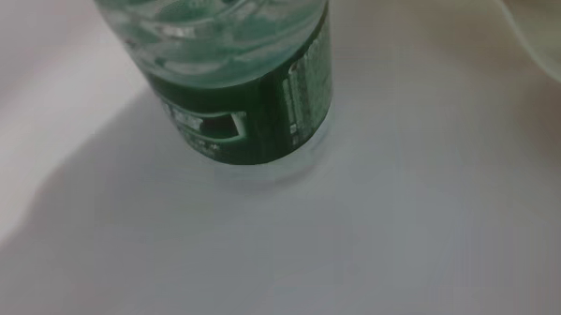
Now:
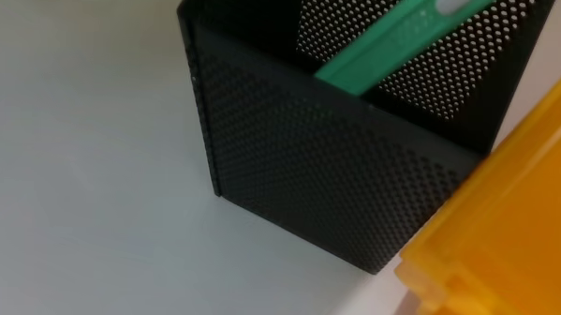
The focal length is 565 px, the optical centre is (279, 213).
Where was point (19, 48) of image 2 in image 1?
[415, 101]
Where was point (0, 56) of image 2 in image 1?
[396, 107]
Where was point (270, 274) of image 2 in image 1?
out of view
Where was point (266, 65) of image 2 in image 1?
out of view
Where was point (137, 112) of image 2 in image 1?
[541, 194]
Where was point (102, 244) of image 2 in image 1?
out of view
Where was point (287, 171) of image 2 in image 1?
out of view
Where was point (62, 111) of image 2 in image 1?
[458, 179]
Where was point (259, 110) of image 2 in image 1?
out of view
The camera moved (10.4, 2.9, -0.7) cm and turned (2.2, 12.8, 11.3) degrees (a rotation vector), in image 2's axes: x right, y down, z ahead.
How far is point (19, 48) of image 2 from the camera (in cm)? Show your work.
In image 1: (415, 101)
Lens distortion: small
Corrected for the turn = (415, 101) rotated by (-2.2, -12.8, -11.3) degrees = (265, 114)
Shift in x = 265 - 19 = 246 px
Pixels from centre = 265 - 279 = -14 px
Depth = (focal length · move right - pixels from centre · move ahead) / shift = (565 · 10.4 - (-14) · (-0.7)) / 246 = (5876 - 9.8) / 246 = 5866.2 / 246 = 23.8 cm
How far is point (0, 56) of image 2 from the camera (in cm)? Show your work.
In image 1: (396, 107)
Lens distortion: small
Corrected for the turn = (396, 107) rotated by (-2.2, -12.8, -11.3) degrees = (248, 123)
Shift in x = 248 - 0 = 248 px
Pixels from centre = 248 - 279 = -31 px
Depth = (focal length · move right - pixels from centre · move ahead) / shift = (565 · 10.4 - (-31) · (-0.7)) / 248 = (5876 - 21.7) / 248 = 5854.3 / 248 = 23.6 cm
